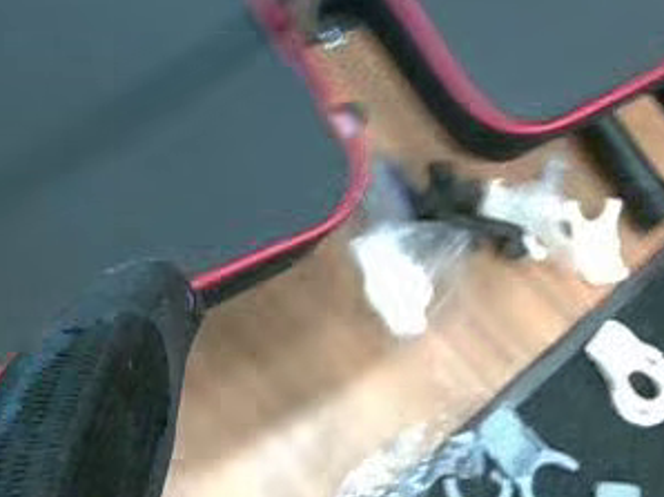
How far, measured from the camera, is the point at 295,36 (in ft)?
1.249

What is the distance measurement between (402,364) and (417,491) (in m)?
0.104

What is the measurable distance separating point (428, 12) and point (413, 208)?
415mm

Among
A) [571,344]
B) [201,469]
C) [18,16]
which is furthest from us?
[571,344]

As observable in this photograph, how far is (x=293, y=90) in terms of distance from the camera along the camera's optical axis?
366 mm

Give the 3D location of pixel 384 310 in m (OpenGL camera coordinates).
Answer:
(0.047, -0.052, -0.789)

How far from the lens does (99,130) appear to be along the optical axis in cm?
33.5

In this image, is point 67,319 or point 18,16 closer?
point 67,319

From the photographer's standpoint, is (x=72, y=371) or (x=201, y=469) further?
(x=201, y=469)

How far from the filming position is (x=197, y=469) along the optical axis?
72.8 cm

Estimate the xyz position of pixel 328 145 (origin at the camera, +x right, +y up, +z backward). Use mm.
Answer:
(-1, 41, -359)

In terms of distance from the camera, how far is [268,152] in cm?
35.1

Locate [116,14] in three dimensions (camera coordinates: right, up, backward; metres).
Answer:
(-0.085, 0.094, -0.359)

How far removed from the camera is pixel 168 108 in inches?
13.68

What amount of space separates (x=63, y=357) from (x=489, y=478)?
73.1cm

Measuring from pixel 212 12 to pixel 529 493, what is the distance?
0.549 m

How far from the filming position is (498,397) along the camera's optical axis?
0.801 meters

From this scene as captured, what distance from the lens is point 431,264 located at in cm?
80.9

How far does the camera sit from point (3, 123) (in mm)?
328

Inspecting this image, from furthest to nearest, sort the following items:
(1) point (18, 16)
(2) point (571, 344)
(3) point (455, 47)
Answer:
(2) point (571, 344)
(3) point (455, 47)
(1) point (18, 16)

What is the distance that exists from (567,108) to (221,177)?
15.7 centimetres

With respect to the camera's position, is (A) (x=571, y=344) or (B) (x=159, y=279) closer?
(B) (x=159, y=279)
